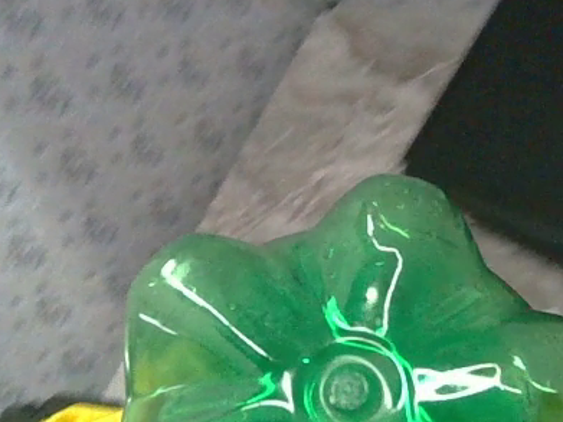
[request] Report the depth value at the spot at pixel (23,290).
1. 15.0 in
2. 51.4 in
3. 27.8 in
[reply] 3.
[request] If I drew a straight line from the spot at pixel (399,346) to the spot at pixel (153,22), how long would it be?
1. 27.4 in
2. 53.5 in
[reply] 1.
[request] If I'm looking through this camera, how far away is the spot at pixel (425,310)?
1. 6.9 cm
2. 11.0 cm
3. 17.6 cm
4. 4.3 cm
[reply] 1.
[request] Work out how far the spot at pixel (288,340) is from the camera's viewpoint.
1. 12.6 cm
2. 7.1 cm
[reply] 2.
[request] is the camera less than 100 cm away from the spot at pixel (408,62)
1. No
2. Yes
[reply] 2.
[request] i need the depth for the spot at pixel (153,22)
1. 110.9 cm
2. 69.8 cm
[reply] 2.
